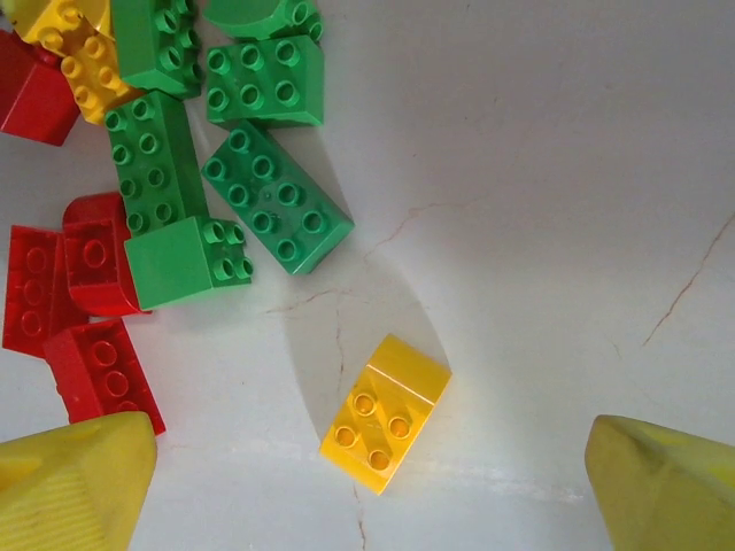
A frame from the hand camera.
**To put the long green brick at pixel column 154, row 157 where the large yellow lego at pixel column 396, row 390 is, should it go right or left in the photo?
Options: left | right**
right

**Answer right or left: which side of the gripper is the small yellow studded plastic brick at pixel column 90, row 69 on in the image?
Options: left | right**
left

**To reach the long green brick at pixel column 154, row 157, which vertical direction in the picture must the large yellow lego at pixel column 396, row 390 travel?
Options: down | up**
up

**In the image, to move the small yellow studded plastic brick at pixel column 90, row 69 to the large yellow lego at pixel column 396, row 390, is the direction down or up?
Options: down | up**
down

